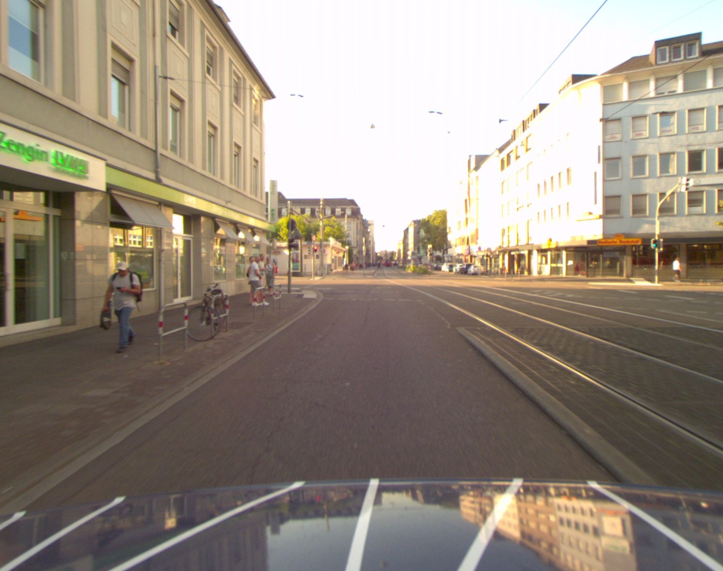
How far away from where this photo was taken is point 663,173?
3680cm

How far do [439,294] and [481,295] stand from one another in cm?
208

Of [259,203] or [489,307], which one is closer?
[489,307]

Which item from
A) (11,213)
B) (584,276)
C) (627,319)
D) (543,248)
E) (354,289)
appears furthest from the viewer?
(543,248)

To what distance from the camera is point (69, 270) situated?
9282 mm

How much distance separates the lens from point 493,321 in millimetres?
10933

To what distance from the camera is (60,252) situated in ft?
30.4

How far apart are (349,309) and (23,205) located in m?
9.15

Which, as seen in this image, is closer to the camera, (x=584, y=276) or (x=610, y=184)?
(x=610, y=184)

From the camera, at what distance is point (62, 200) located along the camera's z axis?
30.2ft

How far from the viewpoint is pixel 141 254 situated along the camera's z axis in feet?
41.3

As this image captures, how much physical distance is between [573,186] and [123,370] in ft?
123

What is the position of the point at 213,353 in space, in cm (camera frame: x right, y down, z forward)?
(-272, 124, 799)

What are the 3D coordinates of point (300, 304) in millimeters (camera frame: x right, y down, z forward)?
(-2286, 719, 16337)

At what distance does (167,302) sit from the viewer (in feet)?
43.6

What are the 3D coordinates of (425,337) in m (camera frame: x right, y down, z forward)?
(1.33, 1.08, 8.79)

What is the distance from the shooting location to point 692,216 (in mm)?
30754

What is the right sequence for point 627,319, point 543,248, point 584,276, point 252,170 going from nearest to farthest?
point 627,319, point 252,170, point 584,276, point 543,248

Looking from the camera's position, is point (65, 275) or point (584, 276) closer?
point (65, 275)

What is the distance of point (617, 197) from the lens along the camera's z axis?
1301 inches

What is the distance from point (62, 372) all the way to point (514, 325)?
8.94 m

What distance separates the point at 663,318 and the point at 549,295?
7.56 metres

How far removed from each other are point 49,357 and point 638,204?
3766 cm
